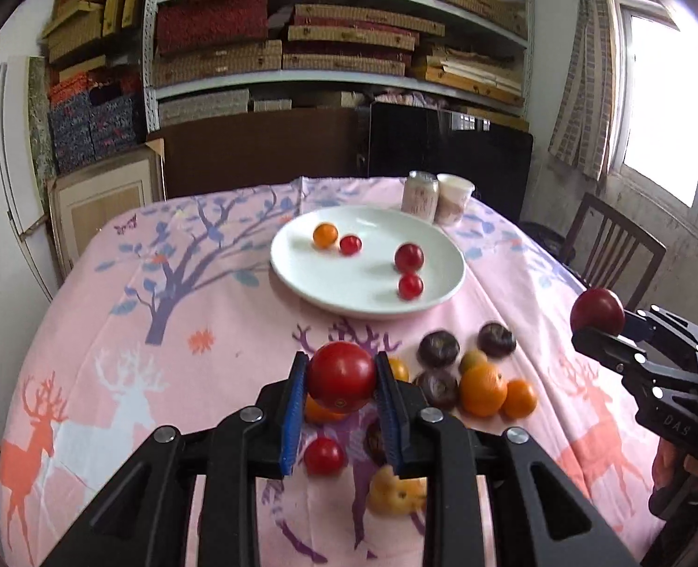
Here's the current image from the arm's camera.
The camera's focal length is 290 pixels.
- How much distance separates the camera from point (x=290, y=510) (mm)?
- ~155 mm
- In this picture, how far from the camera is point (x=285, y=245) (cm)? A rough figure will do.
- ~38 cm
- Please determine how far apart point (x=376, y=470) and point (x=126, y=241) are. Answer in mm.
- ~537 mm
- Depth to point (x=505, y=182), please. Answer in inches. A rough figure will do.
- ~51 in
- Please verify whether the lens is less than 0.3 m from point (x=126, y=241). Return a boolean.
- false
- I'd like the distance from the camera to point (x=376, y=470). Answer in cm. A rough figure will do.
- ~19 cm
